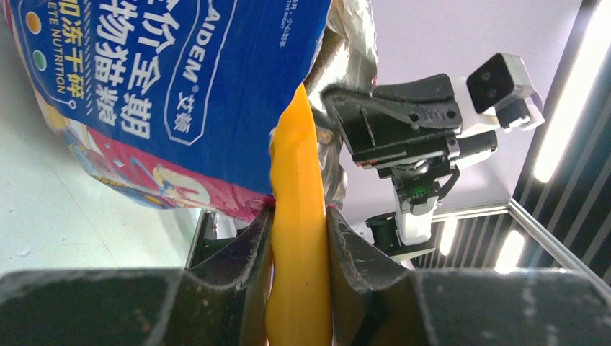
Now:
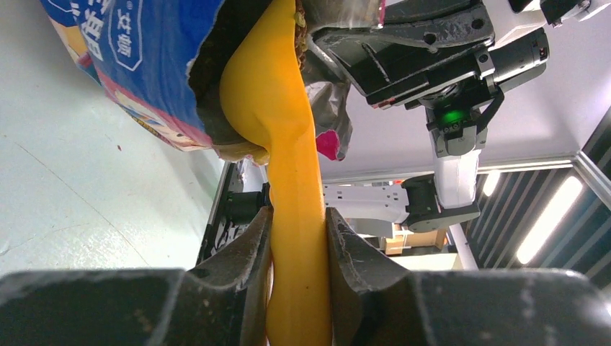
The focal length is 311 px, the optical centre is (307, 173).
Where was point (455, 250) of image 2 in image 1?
hidden
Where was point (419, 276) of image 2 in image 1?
on the gripper
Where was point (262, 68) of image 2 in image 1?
hidden
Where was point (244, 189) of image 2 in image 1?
[218, 237]
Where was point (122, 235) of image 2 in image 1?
[115, 261]
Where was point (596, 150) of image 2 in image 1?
[529, 202]
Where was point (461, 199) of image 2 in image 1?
[419, 237]
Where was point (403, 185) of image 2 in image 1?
[368, 224]
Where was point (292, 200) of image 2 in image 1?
moved
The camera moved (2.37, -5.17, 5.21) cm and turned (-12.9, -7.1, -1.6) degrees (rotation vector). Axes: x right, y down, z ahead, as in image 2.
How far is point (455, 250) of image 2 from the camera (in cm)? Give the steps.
Match in image 1: hidden, so can't triangulate
Depth ≈ 380.5 cm
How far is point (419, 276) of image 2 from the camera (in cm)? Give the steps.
Match in image 1: it moves with the camera, so can't triangulate
Depth ≈ 3.5 cm
